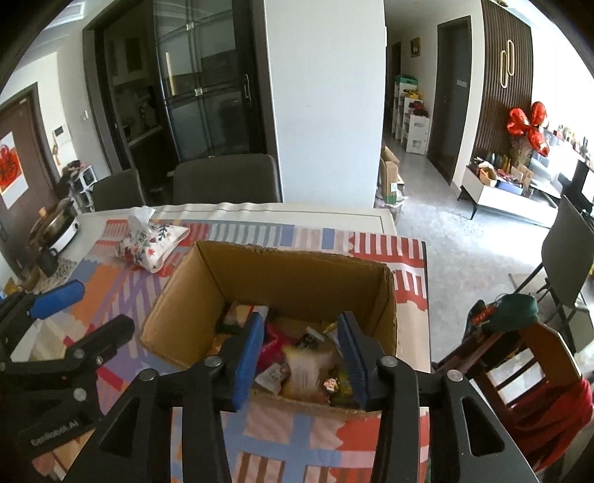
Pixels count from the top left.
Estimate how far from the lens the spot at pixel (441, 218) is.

About 170.8 cm

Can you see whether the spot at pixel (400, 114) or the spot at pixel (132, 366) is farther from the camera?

The spot at pixel (400, 114)

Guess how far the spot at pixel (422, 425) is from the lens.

About 21.3 cm

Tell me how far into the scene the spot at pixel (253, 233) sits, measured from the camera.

About 49.8 cm

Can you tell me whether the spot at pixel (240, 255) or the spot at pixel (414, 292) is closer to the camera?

The spot at pixel (240, 255)

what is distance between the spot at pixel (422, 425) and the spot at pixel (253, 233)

About 48.1 cm

